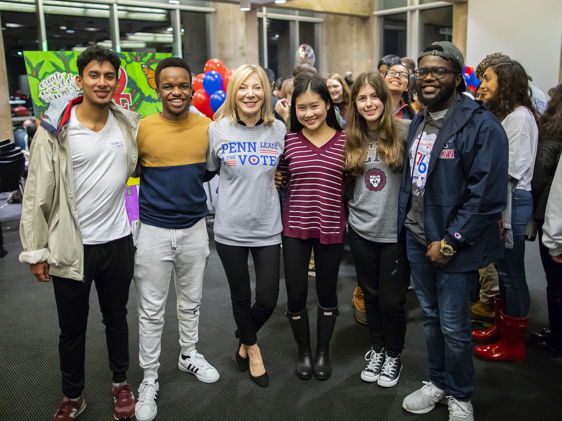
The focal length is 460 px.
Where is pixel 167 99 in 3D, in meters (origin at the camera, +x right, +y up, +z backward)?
(-0.52, 0.51, -2.08)

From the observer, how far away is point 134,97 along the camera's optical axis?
447 centimetres

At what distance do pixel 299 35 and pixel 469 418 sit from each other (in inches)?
493

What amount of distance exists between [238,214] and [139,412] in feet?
3.41

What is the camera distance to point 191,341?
248 centimetres

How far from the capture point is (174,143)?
2.11 meters

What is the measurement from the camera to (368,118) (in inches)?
86.1

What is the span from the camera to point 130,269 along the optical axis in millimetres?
2105

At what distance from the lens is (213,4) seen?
427 inches

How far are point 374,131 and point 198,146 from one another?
85cm

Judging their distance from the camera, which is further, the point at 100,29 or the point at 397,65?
the point at 100,29

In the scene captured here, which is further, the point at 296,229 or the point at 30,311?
the point at 30,311

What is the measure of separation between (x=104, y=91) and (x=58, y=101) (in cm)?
20

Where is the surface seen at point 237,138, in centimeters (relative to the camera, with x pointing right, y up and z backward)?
(-21, 34, -216)

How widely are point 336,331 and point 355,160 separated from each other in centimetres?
135

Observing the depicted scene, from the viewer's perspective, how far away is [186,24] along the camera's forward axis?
1087 cm

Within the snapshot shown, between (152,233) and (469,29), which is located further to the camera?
(469,29)

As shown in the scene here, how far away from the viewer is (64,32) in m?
9.42

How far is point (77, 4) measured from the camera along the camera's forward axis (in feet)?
31.0

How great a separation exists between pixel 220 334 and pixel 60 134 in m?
1.68

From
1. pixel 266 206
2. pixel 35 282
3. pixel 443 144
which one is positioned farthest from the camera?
pixel 35 282

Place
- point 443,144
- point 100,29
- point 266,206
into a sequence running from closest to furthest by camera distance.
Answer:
point 443,144, point 266,206, point 100,29

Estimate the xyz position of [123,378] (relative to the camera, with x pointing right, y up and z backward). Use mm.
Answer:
(-759, -813, -2197)
